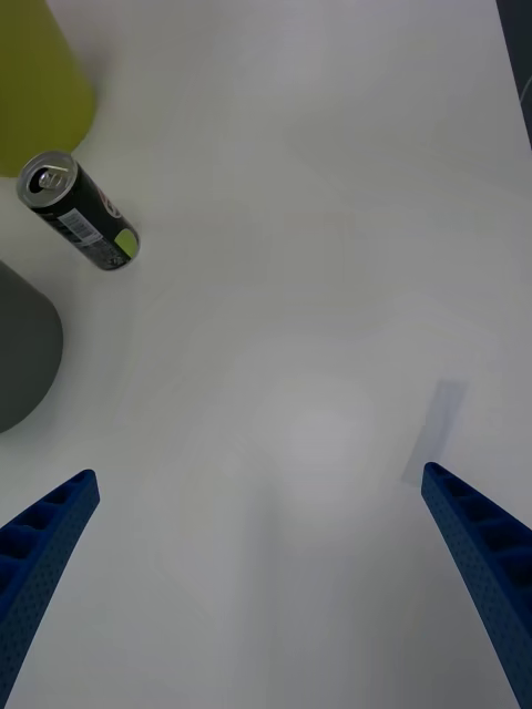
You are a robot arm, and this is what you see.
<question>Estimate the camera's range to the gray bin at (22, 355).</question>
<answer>approximately 35.8 cm</answer>
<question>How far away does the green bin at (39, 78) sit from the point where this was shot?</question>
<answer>approximately 41.1 cm</answer>
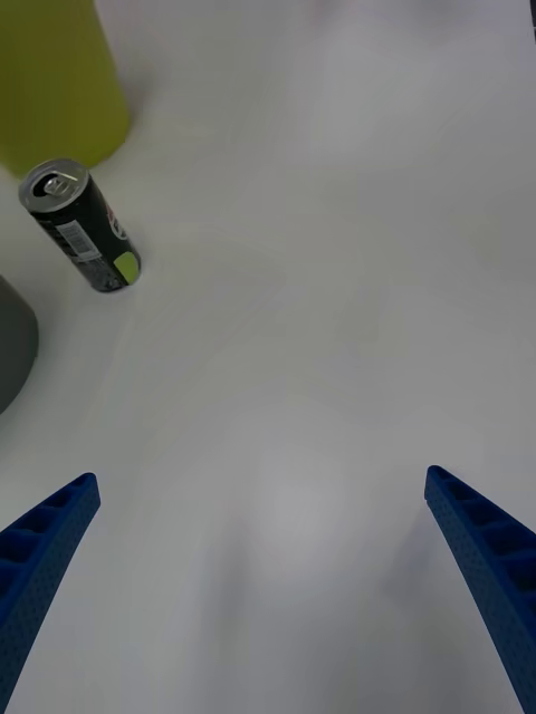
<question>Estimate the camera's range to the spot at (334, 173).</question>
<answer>approximately 41.3 cm</answer>
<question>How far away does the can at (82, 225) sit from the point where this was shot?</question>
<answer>approximately 31.7 cm</answer>
